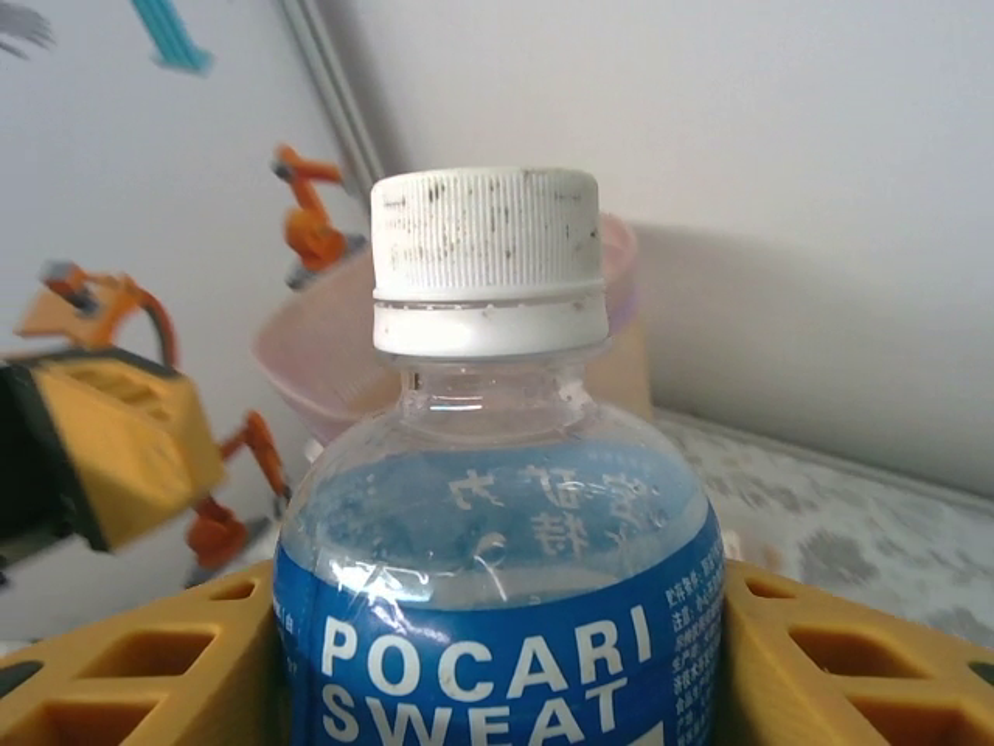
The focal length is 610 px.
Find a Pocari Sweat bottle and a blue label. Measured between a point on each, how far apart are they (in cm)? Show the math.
Pocari Sweat bottle: pixel (499, 558), depth ≈ 6.4 cm
Blue label: pixel (612, 664), depth ≈ 6.2 cm
Gap across the image ≈ 1.5 cm
Depth gap = 6.4 − 6.2 = 0.2 cm
Straight-line distance = √(gap across the image² + depth gap²) = √(1.5² + 0.2²) = 1.5 cm
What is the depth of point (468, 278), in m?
0.073
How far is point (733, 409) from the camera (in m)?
0.687
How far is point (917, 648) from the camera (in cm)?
6.6
